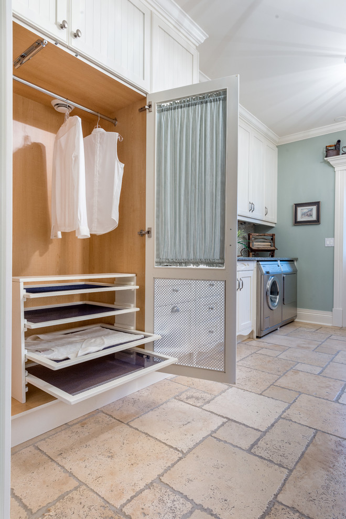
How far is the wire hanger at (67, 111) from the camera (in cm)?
204.9
